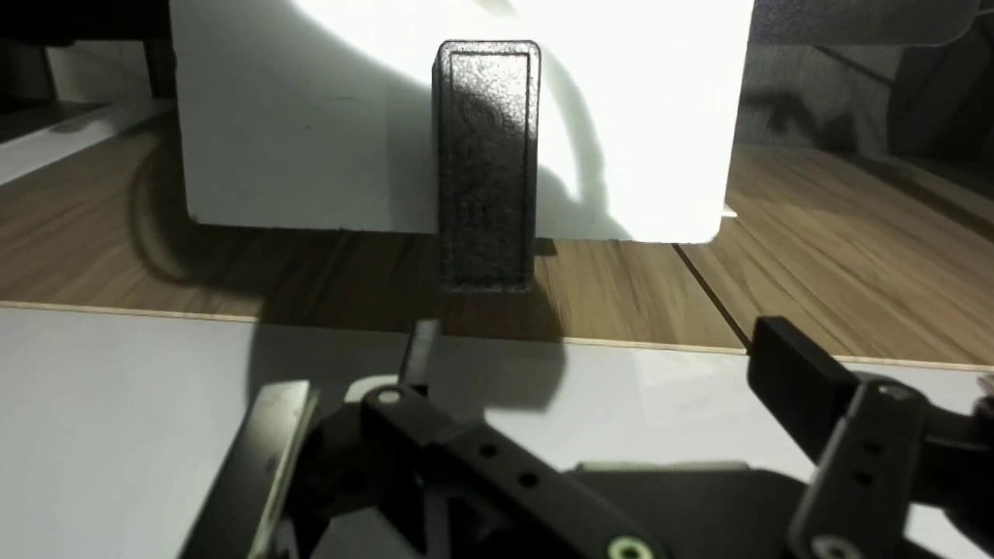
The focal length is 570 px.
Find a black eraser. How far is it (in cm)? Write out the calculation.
Position in the image: (488, 166)
Edges: (486, 40), (486, 291)
Apparent size = 291 - 40 = 251 px
Actual size ≈ 12.0 cm
Distance from the camera = focal length · actual size / apparent size = 570 · 12.0 / 251 = 27.3 cm
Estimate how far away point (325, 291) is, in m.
0.573
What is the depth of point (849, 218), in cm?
87.6
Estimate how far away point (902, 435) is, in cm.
9.5
